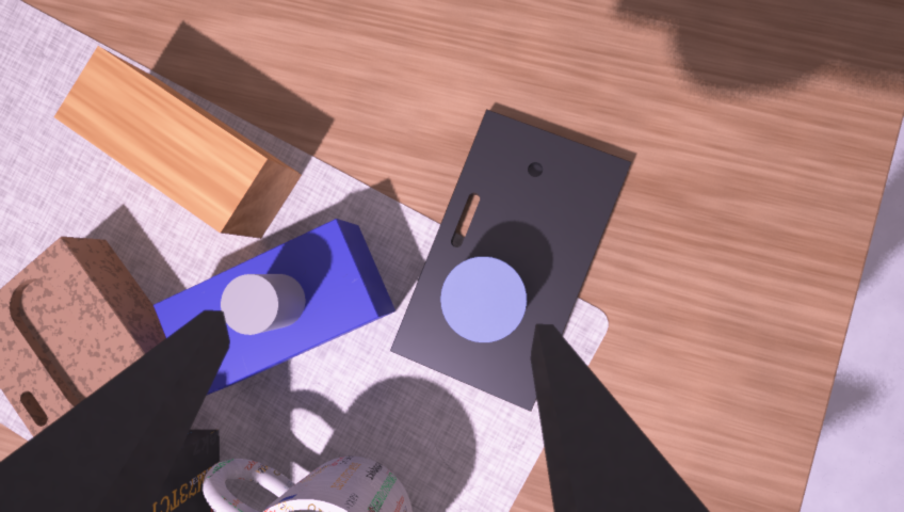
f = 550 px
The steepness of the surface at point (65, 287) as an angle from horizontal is 0°.
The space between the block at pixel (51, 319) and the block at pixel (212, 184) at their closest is 5.5 centimetres.
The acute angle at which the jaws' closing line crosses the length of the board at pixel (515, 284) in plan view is 71°.
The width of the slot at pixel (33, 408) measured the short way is 0.8 centimetres.
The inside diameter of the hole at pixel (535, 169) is 0.8 centimetres.
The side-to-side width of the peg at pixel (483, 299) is 4.2 centimetres.
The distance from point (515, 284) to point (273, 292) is 11.3 centimetres.
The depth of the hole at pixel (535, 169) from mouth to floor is 0.7 centimetres.
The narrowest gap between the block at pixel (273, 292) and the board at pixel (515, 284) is 0.6 centimetres.
